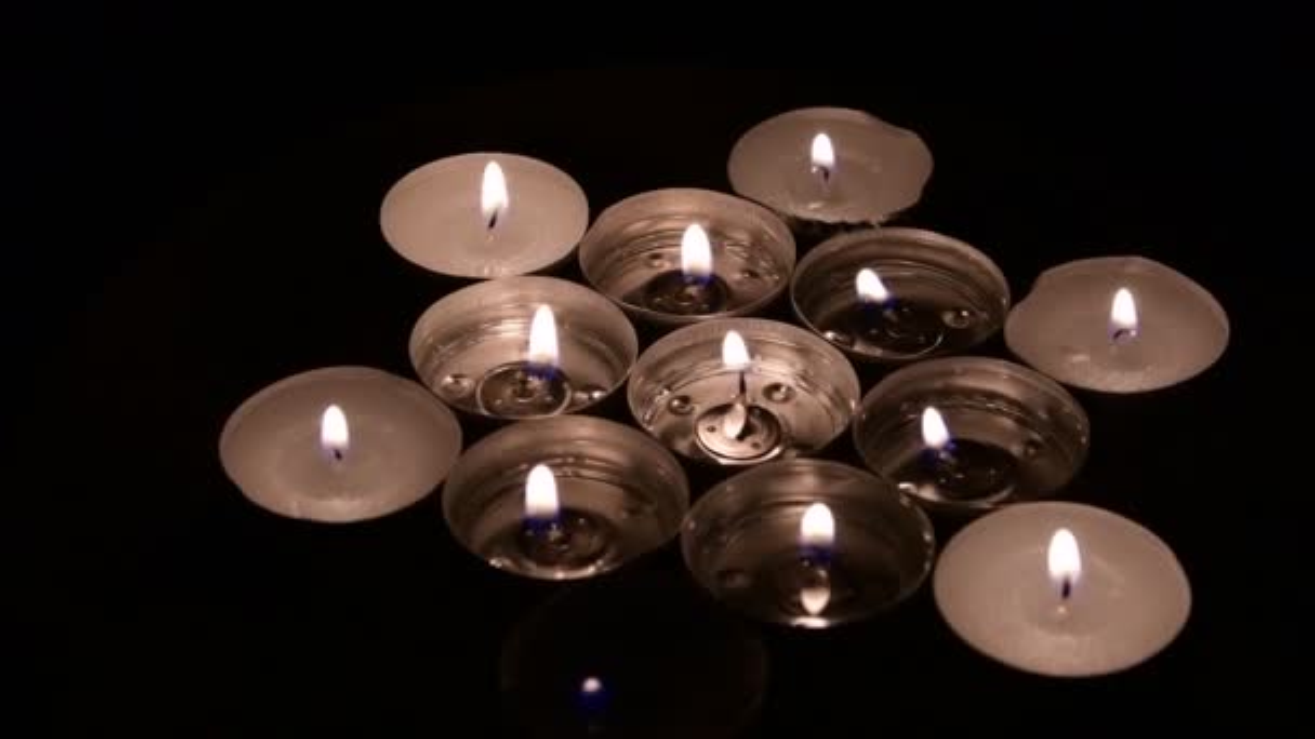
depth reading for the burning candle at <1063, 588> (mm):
427
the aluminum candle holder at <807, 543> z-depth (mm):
436
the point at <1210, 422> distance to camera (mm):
452
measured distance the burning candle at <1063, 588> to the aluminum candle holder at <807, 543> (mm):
39
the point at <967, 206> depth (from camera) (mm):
486
